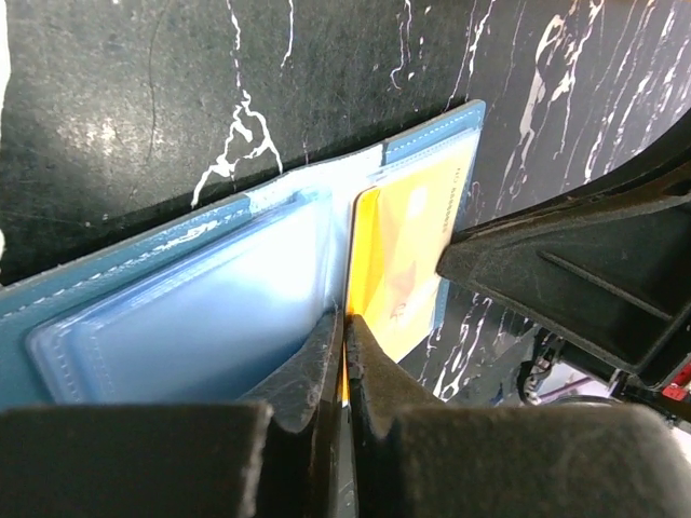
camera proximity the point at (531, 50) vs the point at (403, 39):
point at (403, 39)
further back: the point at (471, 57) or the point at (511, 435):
point at (471, 57)
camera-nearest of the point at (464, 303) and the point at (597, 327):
point at (597, 327)
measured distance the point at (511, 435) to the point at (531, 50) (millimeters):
184
